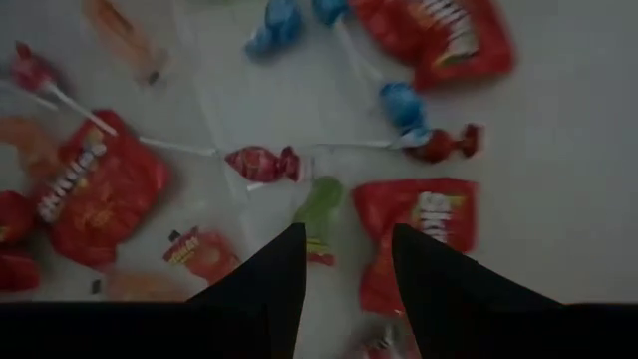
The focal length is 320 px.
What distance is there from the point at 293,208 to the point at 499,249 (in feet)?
0.378

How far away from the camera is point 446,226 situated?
0.164 meters

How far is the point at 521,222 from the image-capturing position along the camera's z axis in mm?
175

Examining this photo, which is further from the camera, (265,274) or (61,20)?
(61,20)

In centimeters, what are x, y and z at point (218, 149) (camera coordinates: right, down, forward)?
(-6.1, -1.9, 19.2)

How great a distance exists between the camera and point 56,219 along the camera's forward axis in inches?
7.23

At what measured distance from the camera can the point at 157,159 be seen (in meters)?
0.183

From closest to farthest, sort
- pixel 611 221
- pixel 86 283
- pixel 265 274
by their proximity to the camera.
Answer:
pixel 265 274
pixel 611 221
pixel 86 283

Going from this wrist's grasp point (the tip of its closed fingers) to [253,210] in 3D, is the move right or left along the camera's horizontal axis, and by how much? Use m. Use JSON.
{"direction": "left", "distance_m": 0.050}

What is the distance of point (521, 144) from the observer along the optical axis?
0.178 m

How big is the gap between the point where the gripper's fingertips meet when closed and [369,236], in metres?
0.073

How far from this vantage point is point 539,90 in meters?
0.179

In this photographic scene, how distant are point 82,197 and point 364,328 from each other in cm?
17.4

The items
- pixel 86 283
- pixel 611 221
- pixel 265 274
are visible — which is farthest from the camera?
pixel 86 283

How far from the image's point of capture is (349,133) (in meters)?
0.186

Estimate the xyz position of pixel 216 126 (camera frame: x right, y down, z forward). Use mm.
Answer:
(-62, -33, 193)

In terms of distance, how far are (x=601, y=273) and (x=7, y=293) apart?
1.112 ft

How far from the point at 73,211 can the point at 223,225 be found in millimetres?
84

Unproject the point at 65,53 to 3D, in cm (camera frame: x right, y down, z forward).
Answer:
(-16.3, -8.1, 20.4)

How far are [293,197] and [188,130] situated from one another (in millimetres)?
76

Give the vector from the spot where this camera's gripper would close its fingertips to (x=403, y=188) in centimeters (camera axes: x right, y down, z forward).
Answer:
(3.3, -1.4, 6.4)

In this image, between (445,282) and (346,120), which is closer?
(445,282)

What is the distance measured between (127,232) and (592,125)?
0.875 feet

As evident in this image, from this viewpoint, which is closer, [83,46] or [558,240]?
[558,240]

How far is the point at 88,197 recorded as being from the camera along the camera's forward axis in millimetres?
181

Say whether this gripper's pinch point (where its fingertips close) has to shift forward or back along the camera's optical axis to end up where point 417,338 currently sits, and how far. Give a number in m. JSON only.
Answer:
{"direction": "back", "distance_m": 0.023}

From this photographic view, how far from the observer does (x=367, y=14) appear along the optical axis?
0.181 m
